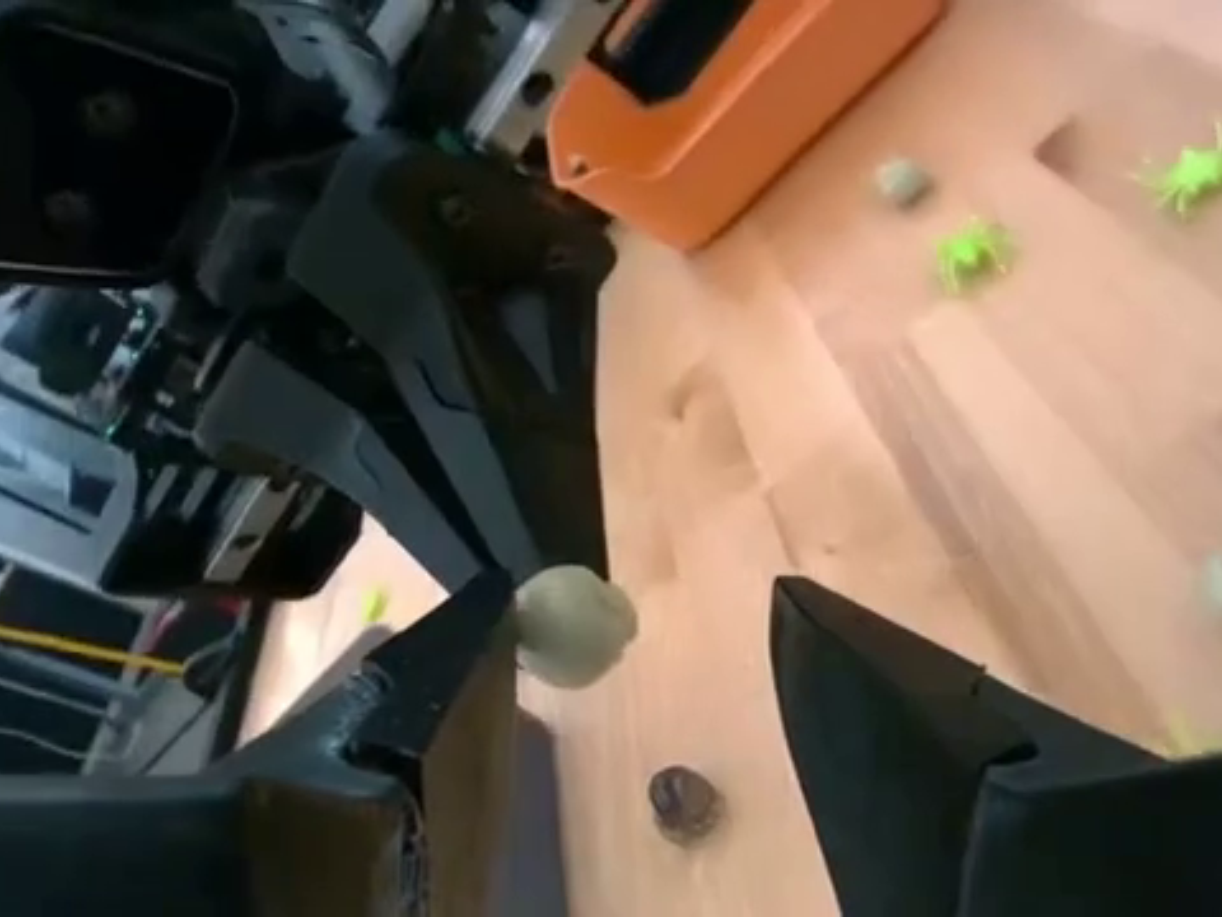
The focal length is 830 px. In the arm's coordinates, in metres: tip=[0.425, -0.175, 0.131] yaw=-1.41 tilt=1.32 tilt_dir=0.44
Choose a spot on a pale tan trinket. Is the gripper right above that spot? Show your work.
Pale tan trinket: pixel (571, 625)
Going straight down, the gripper lands at: (1110, 887)
Gap right in the picture ≈ -0.013 m
Gap up in the picture ≈ 0.004 m
Picture right, in the arm's axes = (cos(yaw), sin(yaw)) = (cos(-1.41), sin(-1.41)) = (0.160, -0.987)
Picture up, in the arm's axes = (-sin(yaw), cos(yaw)) = (0.987, 0.160)
Move = gap right · picture right + gap up · picture up = -0.013 · (0.160, -0.987) + 0.004 · (0.987, 0.160) = (0.002, 0.013) m
New position = tip + move = (0.425, -0.175) + (0.002, 0.013) = (0.427, -0.162) m
Length of the move = √(0.002² + 0.013²) = 0.013 m
Lined up (within 0.02 m)? 0.013 < 0.02, so yes
